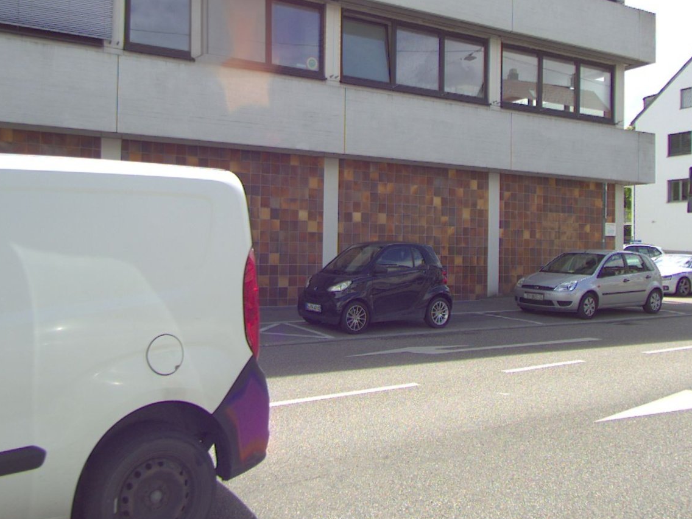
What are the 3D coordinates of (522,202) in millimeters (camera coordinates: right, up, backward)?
(5043, 1600, -17952)

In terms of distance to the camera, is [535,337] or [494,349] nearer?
[494,349]

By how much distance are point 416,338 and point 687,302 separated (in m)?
10.6

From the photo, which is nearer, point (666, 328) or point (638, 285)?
point (666, 328)

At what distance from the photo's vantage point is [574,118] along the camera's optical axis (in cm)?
1820

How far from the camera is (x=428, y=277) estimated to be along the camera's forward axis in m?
11.4

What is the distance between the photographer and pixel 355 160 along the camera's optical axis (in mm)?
14958

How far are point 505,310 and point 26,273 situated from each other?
12.4m

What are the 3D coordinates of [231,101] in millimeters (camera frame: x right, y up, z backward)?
(-2440, 3261, -12544)

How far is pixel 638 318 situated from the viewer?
44.3 ft

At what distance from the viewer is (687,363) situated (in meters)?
7.98

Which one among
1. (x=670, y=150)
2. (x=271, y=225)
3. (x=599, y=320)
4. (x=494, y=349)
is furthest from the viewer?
(x=670, y=150)

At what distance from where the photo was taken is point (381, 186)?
1540 cm

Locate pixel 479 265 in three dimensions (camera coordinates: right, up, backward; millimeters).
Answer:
(3648, -138, -17178)

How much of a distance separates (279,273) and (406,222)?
12970 mm

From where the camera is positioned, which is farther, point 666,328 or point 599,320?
point 599,320

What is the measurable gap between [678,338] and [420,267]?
418cm

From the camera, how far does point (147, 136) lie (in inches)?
480

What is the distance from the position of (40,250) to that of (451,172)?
49.1ft

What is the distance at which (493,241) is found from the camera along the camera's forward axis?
17.4 metres

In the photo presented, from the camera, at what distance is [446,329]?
35.6ft

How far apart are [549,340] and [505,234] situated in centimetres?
824

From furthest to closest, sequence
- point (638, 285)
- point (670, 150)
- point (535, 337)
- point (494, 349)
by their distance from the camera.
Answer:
point (670, 150), point (638, 285), point (535, 337), point (494, 349)
